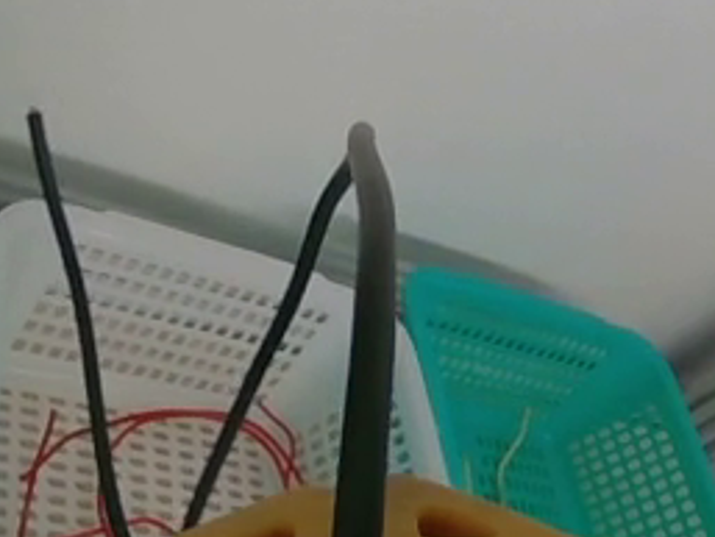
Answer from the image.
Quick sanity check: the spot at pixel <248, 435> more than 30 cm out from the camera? Yes
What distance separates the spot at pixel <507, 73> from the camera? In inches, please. 27.7 in
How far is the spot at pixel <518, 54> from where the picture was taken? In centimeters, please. 69.1 cm
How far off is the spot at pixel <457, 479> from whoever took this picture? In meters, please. 0.622 m
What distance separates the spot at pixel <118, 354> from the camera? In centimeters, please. 61.8 cm
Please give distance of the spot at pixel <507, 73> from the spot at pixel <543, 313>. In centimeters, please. 17.1 cm
